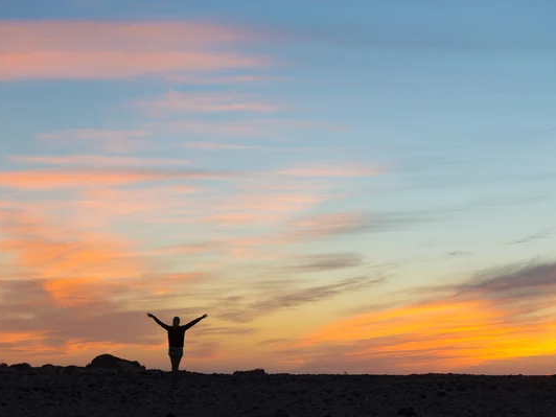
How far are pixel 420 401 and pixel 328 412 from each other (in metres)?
3.94

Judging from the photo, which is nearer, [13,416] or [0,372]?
[13,416]

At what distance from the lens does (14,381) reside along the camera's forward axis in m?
38.3

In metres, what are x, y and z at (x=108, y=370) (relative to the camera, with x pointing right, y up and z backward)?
(-7.34, -7.01, -44.22)

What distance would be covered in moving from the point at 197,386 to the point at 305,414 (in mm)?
6241

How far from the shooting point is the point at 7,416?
33.2m

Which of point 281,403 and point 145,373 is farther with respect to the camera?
point 145,373

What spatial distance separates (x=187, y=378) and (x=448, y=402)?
1100 centimetres

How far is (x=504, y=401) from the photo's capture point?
37466 mm

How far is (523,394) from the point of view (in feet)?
127

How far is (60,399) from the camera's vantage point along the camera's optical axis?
35819 millimetres

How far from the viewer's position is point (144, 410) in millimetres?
34968

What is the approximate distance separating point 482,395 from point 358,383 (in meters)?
5.25

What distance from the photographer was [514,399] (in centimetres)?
3790

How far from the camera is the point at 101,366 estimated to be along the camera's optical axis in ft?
153

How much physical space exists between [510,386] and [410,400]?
533 centimetres

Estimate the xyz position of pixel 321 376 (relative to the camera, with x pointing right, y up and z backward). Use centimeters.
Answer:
(185, -716, -4339)

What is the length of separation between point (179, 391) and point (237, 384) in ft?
9.42

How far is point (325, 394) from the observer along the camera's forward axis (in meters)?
38.2

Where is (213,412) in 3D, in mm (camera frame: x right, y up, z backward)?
(-2195, -6961, -34877)

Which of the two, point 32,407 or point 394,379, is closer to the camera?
point 32,407
